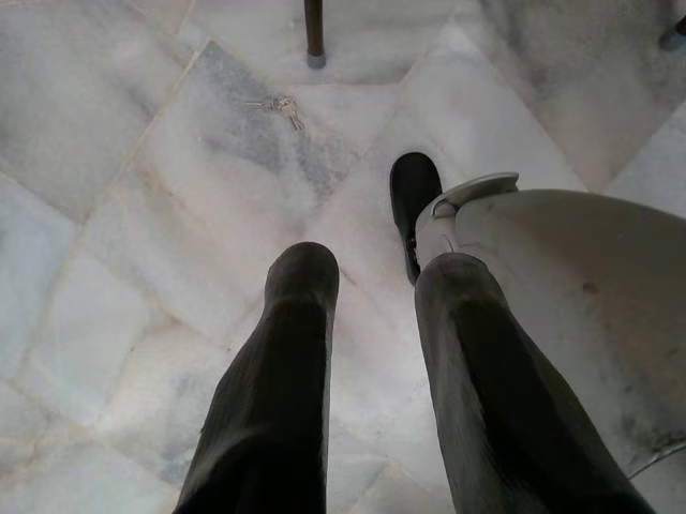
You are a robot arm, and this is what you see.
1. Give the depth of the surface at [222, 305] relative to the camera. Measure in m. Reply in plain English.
The surface at [222, 305] is at a depth of 0.648 m.
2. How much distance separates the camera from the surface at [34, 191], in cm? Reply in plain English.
The z-distance from the camera to the surface at [34, 191] is 62.9 cm.
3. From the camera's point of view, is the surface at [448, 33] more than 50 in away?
No
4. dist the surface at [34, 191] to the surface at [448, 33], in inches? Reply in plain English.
The 3D distance between the surface at [34, 191] and the surface at [448, 33] comes to 24.8 in.
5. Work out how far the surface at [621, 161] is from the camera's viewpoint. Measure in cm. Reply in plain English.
From the lens, the surface at [621, 161] is about 59.8 cm away.
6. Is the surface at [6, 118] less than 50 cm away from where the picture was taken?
No
